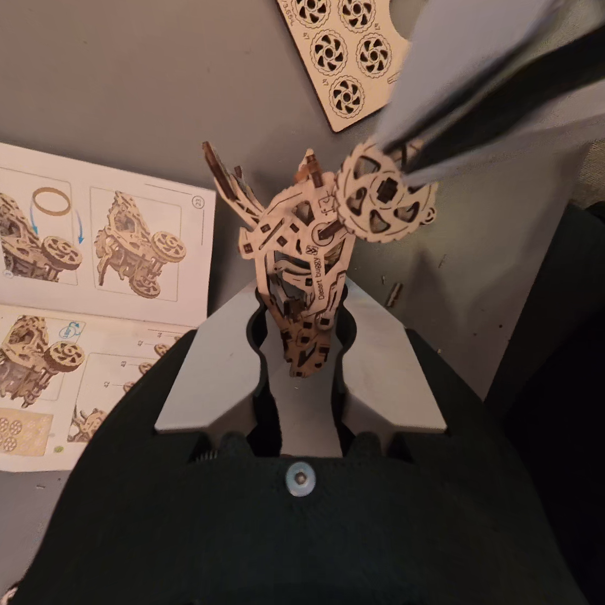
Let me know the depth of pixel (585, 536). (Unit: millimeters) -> approx. 175mm
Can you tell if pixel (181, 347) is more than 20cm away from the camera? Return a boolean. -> false
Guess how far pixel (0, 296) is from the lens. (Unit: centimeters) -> approx. 14.4cm
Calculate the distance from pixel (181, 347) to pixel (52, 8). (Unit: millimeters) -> approx. 187mm
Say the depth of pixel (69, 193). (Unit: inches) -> approx. 5.0in
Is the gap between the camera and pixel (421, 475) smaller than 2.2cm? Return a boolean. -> false
